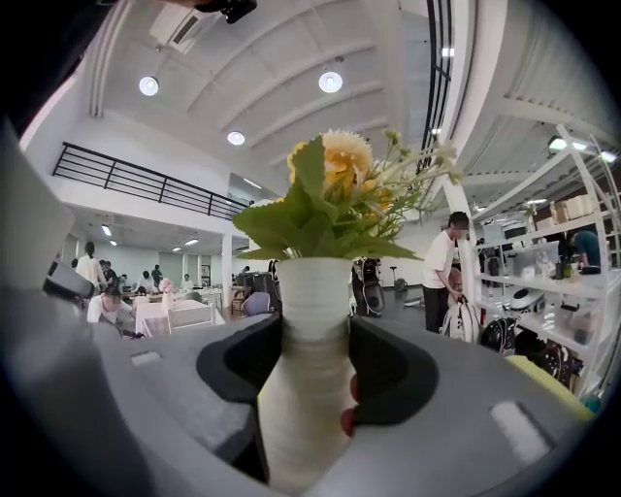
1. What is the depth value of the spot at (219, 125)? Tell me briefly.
The spot at (219, 125) is at a depth of 159.3 inches.
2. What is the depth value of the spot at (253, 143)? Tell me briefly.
The spot at (253, 143) is at a depth of 206.2 inches.
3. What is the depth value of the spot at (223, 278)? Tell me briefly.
The spot at (223, 278) is at a depth of 163.7 inches.
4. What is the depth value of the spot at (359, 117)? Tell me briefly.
The spot at (359, 117) is at a depth of 173.9 inches.
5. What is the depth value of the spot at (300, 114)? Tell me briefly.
The spot at (300, 114) is at a depth of 166.7 inches.
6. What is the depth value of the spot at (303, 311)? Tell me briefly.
The spot at (303, 311) is at a depth of 3.8 inches.
